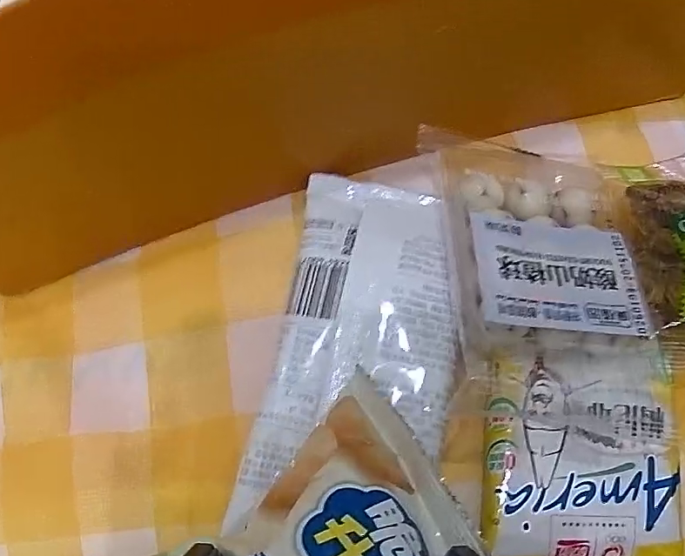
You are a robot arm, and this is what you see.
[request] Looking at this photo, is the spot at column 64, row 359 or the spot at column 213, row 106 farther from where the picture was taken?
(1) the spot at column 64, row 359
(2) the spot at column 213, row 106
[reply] 1
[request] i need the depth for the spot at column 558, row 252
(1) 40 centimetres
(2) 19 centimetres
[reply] 2
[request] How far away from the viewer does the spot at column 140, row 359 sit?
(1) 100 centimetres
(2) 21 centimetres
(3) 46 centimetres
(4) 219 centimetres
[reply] 2
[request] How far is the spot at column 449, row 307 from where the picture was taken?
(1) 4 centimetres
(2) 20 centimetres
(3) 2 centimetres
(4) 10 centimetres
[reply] 2
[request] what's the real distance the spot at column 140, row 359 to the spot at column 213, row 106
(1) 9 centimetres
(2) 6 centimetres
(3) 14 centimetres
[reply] 1
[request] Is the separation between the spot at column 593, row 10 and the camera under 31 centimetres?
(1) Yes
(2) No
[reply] 1
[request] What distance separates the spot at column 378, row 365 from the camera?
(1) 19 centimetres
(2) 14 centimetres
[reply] 1
